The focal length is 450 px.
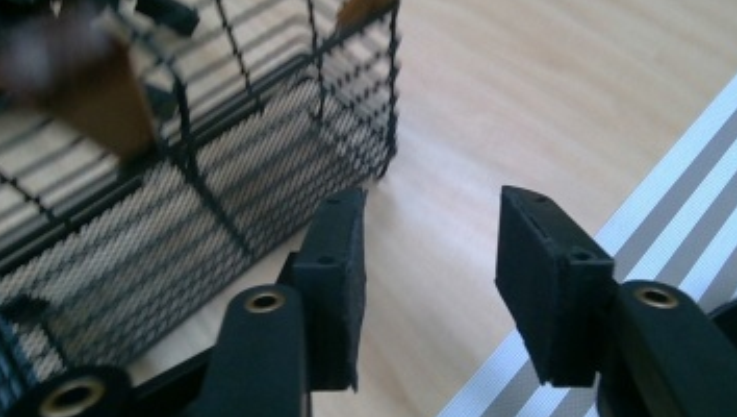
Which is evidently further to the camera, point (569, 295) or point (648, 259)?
point (648, 259)

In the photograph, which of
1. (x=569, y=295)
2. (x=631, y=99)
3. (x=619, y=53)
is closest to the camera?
(x=569, y=295)

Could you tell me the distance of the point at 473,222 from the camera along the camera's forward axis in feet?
0.843

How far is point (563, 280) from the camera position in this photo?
2.81 inches

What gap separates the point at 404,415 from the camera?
21.2 centimetres

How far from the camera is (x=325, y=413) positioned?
8.45 inches

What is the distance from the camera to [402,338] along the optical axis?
0.751 ft

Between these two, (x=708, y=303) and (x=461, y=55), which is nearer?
(x=708, y=303)

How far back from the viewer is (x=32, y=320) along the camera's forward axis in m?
0.243

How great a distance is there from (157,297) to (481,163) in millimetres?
198

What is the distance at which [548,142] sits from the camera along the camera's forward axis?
0.920 feet

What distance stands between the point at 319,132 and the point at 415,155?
6.5cm

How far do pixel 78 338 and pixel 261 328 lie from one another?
22.5 cm

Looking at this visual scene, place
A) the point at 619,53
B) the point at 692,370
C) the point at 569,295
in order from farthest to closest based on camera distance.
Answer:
the point at 619,53 > the point at 569,295 > the point at 692,370

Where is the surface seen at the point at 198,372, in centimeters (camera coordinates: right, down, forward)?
(-2.4, 2.3, 6.6)

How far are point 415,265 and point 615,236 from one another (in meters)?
0.114

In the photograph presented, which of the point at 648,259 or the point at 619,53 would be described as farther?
the point at 619,53

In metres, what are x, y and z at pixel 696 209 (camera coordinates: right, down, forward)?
(0.192, 0.001, 0.252)

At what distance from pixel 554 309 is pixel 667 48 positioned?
1.102ft

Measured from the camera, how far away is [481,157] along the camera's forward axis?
0.278 metres

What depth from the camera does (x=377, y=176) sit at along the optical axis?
0.274 m

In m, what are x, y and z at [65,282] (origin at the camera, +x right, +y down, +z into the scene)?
(-0.163, 0.040, 0.255)

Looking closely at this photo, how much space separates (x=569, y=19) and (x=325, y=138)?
8.36 inches
